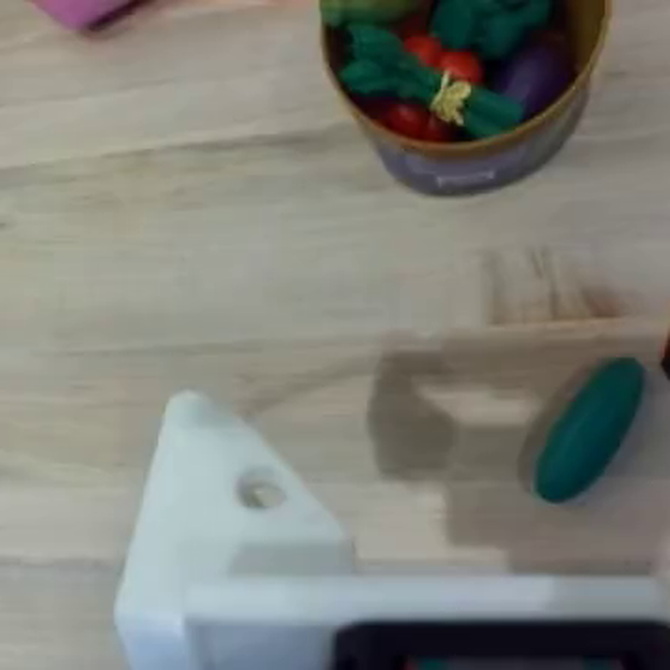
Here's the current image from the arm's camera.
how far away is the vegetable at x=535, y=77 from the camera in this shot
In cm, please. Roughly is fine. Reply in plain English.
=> The distance from the camera to the vegetable at x=535, y=77 is 37 cm.
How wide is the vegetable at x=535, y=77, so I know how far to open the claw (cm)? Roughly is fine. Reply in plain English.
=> The width across the vegetable at x=535, y=77 works out to 4 cm.
